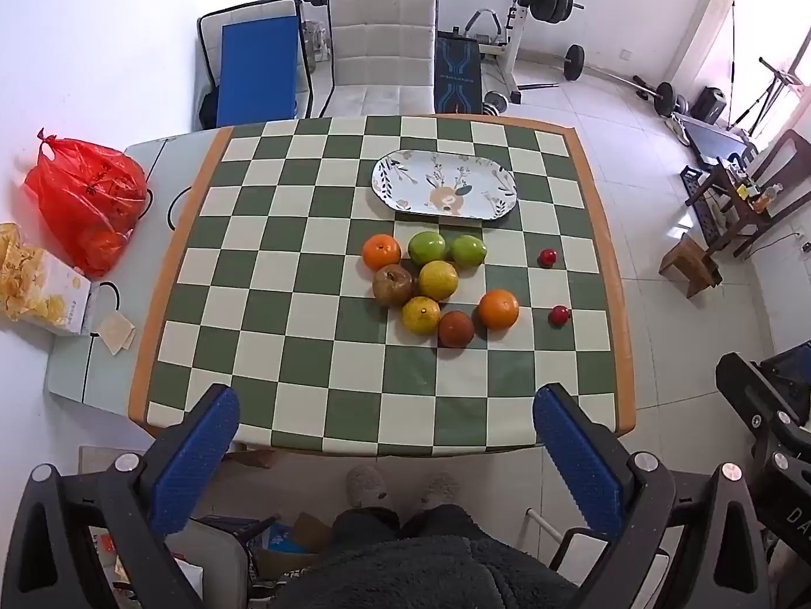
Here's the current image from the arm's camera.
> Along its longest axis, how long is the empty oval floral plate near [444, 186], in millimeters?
277 mm
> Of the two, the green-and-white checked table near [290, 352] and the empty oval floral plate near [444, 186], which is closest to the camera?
The green-and-white checked table
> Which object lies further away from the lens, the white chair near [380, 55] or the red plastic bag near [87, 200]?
The white chair
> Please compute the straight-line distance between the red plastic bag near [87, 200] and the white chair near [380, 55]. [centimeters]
112.3 cm
